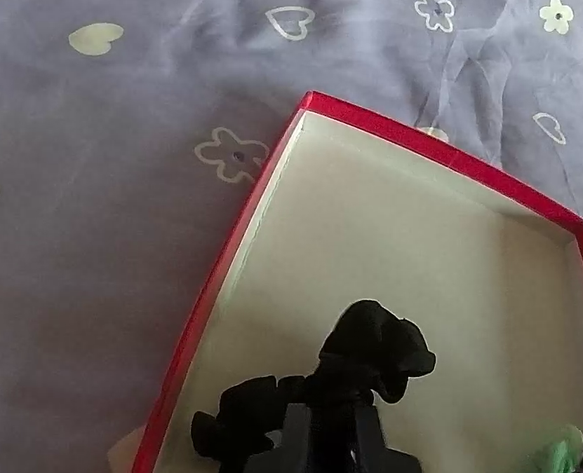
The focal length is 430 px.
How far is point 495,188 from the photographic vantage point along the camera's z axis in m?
0.257

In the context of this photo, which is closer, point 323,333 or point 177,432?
point 177,432

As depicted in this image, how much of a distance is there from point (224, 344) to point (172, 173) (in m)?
0.091

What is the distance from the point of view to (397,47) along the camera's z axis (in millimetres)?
325

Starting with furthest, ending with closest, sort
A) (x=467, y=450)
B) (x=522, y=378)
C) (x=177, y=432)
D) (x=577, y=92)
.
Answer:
(x=577, y=92), (x=522, y=378), (x=467, y=450), (x=177, y=432)

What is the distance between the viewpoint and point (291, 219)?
20.9cm

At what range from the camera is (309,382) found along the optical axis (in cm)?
13.1

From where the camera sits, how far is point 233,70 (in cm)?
27.0

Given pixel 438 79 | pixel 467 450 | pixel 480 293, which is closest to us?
pixel 467 450

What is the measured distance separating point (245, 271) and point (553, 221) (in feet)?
0.702

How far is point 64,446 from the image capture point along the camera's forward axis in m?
0.115

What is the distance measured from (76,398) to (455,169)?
0.783ft

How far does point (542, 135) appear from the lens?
324mm

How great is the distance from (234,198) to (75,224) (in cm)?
7.5

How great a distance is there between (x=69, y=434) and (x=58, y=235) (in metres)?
0.083

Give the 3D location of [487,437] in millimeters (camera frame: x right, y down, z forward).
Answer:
(84, 85, 157)

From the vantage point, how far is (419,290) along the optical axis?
20.2cm

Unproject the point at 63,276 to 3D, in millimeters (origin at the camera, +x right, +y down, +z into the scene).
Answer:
(-90, 12, 154)

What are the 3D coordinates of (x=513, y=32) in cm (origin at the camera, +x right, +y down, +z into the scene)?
(21.0, -21.3, 35.5)

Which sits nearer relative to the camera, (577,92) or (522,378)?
(522,378)

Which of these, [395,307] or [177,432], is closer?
[177,432]

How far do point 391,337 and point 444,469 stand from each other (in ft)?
0.220

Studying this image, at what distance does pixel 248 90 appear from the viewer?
262mm
